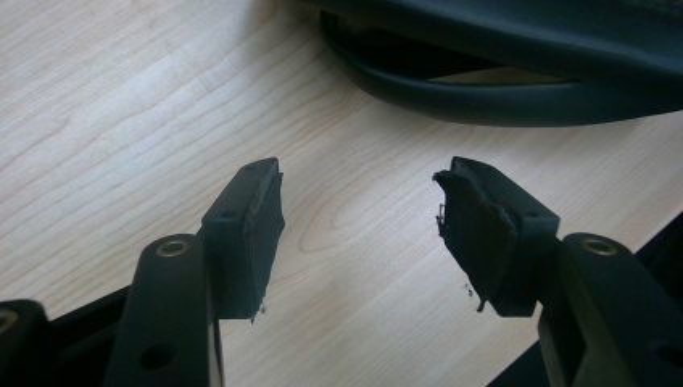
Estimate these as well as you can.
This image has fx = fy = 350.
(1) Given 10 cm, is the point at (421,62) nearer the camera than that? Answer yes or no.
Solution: no
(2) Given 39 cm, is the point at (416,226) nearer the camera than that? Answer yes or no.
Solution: yes
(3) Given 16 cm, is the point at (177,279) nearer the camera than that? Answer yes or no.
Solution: yes
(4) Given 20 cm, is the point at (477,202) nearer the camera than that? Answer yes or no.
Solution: yes
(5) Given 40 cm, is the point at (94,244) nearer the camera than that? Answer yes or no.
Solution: yes
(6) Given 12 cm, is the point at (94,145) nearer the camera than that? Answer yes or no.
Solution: no
